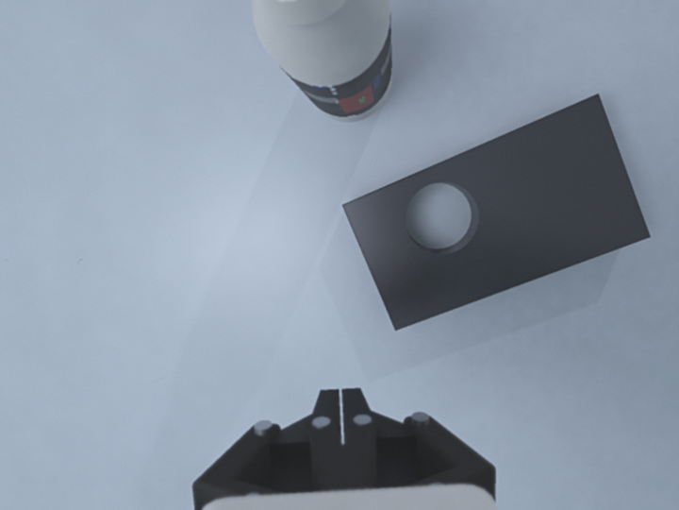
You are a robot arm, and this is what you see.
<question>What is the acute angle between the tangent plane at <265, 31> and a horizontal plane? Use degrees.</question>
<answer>~71 degrees</answer>
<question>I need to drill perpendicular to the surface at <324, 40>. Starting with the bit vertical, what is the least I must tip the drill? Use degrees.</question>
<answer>~71 degrees</answer>
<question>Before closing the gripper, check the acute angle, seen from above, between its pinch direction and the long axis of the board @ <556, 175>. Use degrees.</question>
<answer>~21 degrees</answer>
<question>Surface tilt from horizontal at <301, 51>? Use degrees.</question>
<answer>~71 degrees</answer>
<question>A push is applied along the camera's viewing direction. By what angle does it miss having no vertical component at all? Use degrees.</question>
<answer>~79 degrees</answer>
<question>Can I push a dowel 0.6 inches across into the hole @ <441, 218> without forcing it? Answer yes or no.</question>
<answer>yes</answer>
